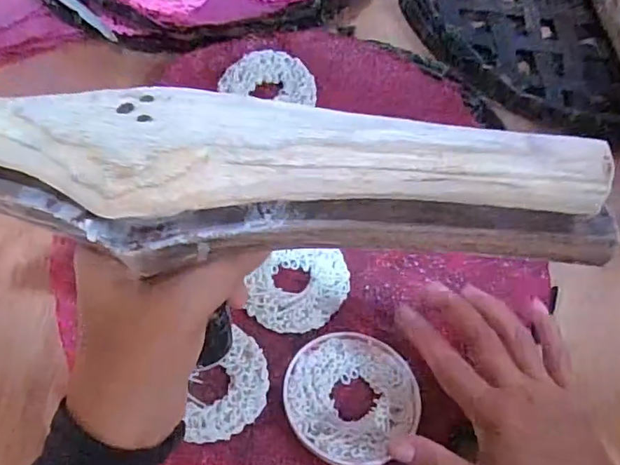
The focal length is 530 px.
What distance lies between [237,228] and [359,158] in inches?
1.92

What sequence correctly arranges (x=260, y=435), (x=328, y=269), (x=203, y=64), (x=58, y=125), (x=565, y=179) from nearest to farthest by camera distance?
(x=565, y=179) < (x=58, y=125) < (x=260, y=435) < (x=328, y=269) < (x=203, y=64)

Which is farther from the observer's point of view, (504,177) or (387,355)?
(387,355)

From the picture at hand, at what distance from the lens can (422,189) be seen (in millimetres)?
164

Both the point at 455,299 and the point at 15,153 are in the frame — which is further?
the point at 455,299

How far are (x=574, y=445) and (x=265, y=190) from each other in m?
0.245

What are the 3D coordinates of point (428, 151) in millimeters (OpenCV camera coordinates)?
(34, -23, 162)

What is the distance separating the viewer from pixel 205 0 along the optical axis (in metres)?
0.456

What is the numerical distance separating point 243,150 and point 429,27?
0.383 m

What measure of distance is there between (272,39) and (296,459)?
335mm

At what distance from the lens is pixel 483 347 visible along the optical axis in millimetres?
323

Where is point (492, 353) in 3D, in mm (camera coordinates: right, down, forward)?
(105, 72, 322)

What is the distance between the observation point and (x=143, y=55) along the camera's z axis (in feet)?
1.563

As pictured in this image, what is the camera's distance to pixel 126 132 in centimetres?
17.4

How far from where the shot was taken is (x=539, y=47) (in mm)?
496

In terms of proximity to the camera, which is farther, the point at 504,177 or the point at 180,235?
the point at 180,235

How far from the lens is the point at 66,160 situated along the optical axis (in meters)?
0.174

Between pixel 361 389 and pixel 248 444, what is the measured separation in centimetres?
8.3

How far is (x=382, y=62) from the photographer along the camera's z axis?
1.539ft

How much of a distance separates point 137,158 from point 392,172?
79mm

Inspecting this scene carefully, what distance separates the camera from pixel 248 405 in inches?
13.36

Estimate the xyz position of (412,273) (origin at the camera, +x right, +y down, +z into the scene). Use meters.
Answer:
(0.074, 0.032, 0.403)

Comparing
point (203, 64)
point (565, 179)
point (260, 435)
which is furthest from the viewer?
point (203, 64)
